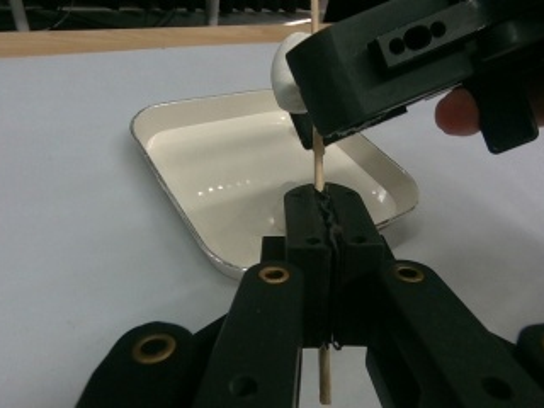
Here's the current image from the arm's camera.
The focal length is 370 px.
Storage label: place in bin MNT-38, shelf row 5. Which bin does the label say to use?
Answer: Bin MNT-38
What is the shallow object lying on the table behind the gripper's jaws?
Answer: It is a white tray with rounded corners.
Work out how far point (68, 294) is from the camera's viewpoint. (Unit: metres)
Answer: 0.168 m
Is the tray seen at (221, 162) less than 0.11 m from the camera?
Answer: no
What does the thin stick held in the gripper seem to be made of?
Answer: It seems to be made of wood.
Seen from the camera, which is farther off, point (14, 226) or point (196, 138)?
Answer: point (196, 138)
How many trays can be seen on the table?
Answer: There is one tray.
